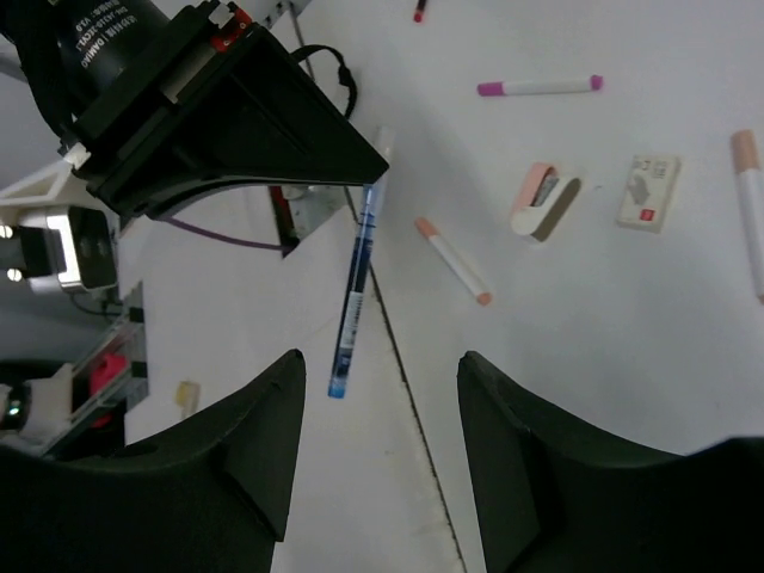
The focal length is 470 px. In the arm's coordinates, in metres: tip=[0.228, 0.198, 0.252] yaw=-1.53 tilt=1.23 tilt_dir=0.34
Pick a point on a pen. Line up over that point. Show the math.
Pen: at (362, 275)
Going straight down, the gripper lands at: (612, 391)
Error right in the image ≈ -0.056 m
Error up in the image ≈ 0.051 m
Image right, in the arm's axes = (cos(yaw), sin(yaw)) = (cos(-1.53), sin(-1.53)) = (0.041, -0.999)
Image up, in the arm's axes = (-sin(yaw), cos(yaw)) = (0.999, 0.041)
Move = error right × image right + error up × image up = -0.056 × (0.041, -0.999) + 0.051 × (0.999, 0.041) = (0.049, 0.058) m
New position = tip + move = (0.228, 0.198) + (0.049, 0.058) = (0.277, 0.256) m
Distance to move = √(0.049² + 0.058²) = 0.076 m
Lined up to begin with (within 0.02 m)? 0.076 ≥ 0.02, so no
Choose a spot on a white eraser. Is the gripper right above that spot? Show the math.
White eraser: at (653, 173)
Going straight down, the gripper lands at: (612, 391)
Error right in the image ≈ 0.052 m
Error up in the image ≈ 0.156 m
Image right, in the arm's axes = (cos(yaw), sin(yaw)) = (cos(-1.53), sin(-1.53)) = (0.041, -0.999)
Image up, in the arm's axes = (-sin(yaw), cos(yaw)) = (0.999, 0.041)
Move = error right × image right + error up × image up = 0.052 × (0.041, -0.999) + 0.156 × (0.999, 0.041) = (0.158, -0.046) m
New position = tip + move = (0.228, 0.198) + (0.158, -0.046) = (0.386, 0.152) m
Distance to move = √(0.158² + (-0.046)²) = 0.165 m
Lined up (within 0.02 m)? 0.165 ≥ 0.02, so no
